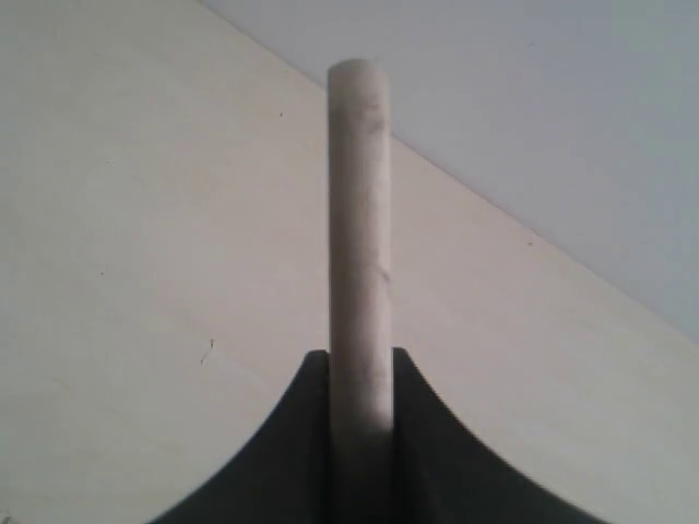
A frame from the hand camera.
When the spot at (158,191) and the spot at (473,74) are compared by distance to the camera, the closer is the spot at (158,191).
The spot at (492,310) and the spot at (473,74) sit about 18.8 centimetres from each other.
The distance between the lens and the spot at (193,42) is 41.7 centimetres.
